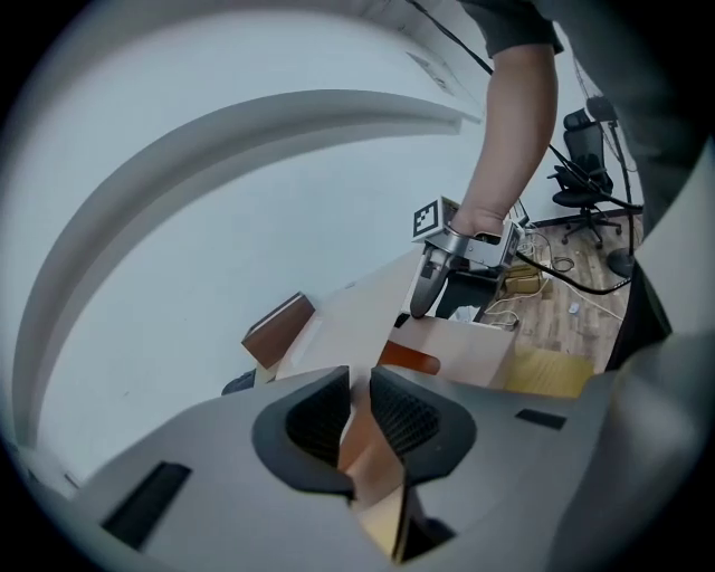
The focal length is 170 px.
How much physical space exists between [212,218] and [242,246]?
138 mm

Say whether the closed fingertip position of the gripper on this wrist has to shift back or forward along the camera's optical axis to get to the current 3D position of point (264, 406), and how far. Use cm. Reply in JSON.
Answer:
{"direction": "back", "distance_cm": 5.2}

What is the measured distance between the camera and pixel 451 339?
0.183 m

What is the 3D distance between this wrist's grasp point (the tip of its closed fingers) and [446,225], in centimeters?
21.0

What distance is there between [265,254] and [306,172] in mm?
338

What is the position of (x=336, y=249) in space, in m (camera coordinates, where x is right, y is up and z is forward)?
(-0.076, 0.127, 0.594)

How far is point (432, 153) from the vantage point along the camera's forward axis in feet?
2.952

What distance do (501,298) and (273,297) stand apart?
1.556 metres

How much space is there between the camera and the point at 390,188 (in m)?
0.716

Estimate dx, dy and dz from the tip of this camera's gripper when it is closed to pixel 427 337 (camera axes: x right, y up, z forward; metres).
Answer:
(0.082, -0.016, 0.096)

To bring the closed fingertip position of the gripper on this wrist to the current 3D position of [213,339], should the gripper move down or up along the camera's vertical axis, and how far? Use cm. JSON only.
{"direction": "down", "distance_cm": 11.2}

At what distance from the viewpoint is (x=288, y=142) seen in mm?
502

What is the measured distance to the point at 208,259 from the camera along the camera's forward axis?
1.332 ft

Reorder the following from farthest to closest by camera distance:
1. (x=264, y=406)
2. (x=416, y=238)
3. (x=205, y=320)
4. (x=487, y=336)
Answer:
(x=205, y=320), (x=416, y=238), (x=487, y=336), (x=264, y=406)

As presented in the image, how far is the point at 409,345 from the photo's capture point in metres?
0.213

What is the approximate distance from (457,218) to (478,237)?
0.041m

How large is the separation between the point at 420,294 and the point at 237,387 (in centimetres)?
54.7

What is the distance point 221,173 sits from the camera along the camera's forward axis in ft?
1.329

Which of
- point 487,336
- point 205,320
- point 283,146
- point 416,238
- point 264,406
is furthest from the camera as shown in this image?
point 283,146

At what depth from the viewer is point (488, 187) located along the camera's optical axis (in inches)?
6.91

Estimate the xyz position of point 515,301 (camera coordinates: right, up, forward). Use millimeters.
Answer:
(1207, -124, 1014)

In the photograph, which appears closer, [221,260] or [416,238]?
[416,238]

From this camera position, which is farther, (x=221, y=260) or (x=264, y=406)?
(x=221, y=260)

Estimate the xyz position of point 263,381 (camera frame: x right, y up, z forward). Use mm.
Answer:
(-222, -227, 333)

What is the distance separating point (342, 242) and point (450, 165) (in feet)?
3.628

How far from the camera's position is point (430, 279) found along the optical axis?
0.228 m

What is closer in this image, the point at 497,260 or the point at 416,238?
the point at 497,260
